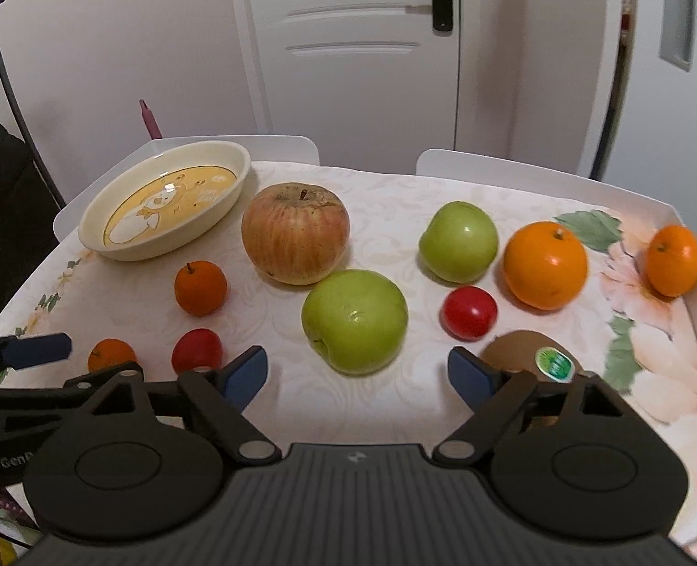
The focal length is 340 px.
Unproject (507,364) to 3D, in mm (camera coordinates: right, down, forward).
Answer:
(76, 40, 148)

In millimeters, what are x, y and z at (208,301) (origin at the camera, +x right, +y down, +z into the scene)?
(-94, 12, 213)

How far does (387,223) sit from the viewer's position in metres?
0.27

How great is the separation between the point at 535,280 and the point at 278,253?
0.508 ft

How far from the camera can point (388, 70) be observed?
3.221 feet

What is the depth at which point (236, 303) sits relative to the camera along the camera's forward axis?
0.23 metres

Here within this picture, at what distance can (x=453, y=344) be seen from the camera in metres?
0.19

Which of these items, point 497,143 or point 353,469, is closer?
point 353,469

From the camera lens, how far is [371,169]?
51.44 inches

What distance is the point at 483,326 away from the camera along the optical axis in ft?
0.59

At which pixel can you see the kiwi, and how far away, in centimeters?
[528, 355], 14.3 centimeters

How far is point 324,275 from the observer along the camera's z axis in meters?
0.22

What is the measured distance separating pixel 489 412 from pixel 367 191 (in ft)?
0.87

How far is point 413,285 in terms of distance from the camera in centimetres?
22.6

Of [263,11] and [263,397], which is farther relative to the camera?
[263,11]

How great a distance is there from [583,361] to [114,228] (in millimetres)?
439

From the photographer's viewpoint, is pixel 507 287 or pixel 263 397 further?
pixel 507 287

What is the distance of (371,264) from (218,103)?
115.8cm
